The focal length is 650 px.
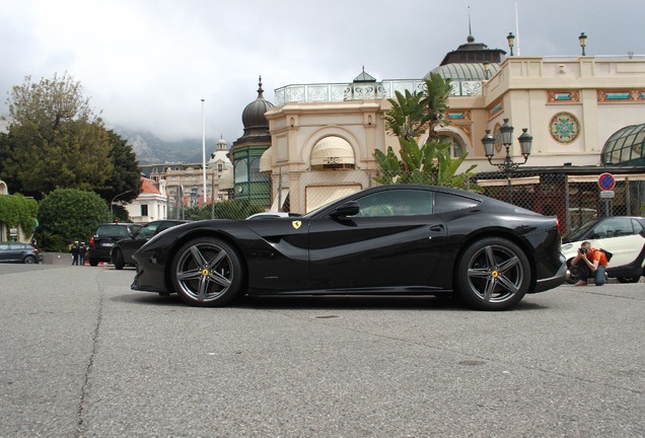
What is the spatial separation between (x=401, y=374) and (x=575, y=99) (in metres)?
30.3

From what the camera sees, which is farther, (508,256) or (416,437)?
(508,256)

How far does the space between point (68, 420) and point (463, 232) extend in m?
4.29

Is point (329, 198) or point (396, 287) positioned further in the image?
point (329, 198)

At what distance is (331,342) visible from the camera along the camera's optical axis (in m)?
4.50

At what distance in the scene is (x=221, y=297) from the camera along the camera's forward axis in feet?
20.5

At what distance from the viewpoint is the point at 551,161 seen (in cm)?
3017

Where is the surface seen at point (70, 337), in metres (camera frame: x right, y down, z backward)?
(-1.77, 0.83, -4.60)

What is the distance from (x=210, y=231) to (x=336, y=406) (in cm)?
362

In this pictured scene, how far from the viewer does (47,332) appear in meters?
4.81

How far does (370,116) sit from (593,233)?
2162cm

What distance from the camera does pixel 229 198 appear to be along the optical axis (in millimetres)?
43656

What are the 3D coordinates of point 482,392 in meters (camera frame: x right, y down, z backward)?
(0.79, 0.86, -3.23)

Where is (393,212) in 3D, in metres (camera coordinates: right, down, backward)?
(0.70, -0.06, -6.45)

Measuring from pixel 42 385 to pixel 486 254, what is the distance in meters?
4.24

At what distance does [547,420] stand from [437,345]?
1.61 meters

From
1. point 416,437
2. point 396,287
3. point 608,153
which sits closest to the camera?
point 416,437

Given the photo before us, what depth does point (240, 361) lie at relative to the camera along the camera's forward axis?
153 inches

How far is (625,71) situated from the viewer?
31.4m

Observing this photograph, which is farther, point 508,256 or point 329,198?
point 329,198

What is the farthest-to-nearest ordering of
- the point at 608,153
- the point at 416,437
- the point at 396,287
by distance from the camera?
the point at 608,153, the point at 396,287, the point at 416,437

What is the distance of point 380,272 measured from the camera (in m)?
6.15

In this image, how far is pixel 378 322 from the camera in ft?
17.8
